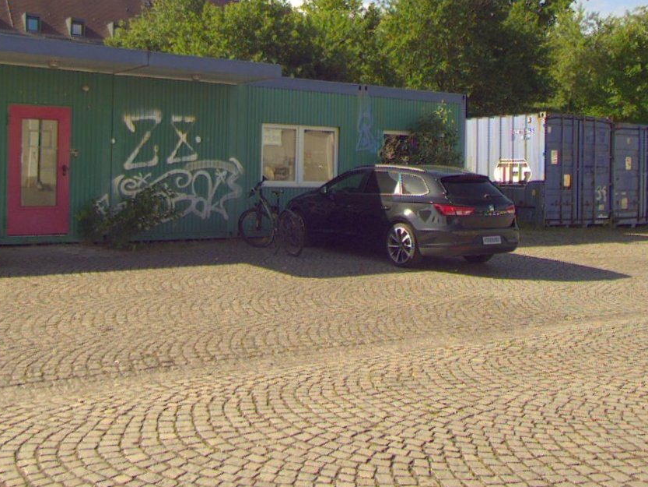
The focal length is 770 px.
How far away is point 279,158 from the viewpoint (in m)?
16.0

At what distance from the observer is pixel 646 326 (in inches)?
313

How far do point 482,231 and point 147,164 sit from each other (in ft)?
19.1

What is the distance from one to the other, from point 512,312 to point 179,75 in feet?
24.8

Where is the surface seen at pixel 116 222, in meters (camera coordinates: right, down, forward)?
(-3.50, -0.34, 12.65)

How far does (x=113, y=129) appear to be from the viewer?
12.7 metres

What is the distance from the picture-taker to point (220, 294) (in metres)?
8.52

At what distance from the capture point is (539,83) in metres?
45.3

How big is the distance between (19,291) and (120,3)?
7213cm

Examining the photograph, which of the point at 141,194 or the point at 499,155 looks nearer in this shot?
the point at 141,194

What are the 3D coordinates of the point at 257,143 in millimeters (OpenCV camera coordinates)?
(-1287, -1818, 14416)

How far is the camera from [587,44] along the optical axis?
53664 millimetres

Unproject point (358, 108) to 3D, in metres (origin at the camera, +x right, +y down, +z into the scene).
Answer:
(0.68, -2.68, 15.79)

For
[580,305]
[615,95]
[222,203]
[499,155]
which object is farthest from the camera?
[615,95]

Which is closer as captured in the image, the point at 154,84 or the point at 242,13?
the point at 154,84

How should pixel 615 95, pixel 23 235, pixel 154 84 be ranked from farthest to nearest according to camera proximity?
pixel 615 95
pixel 154 84
pixel 23 235

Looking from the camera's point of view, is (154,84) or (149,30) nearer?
(154,84)

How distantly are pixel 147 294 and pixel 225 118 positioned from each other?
6.25 meters

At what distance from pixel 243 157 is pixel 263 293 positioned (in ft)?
19.4

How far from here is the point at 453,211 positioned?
10.9m

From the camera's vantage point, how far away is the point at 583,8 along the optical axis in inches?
2160

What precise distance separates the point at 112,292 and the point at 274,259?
3456 millimetres

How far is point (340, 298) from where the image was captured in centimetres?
879
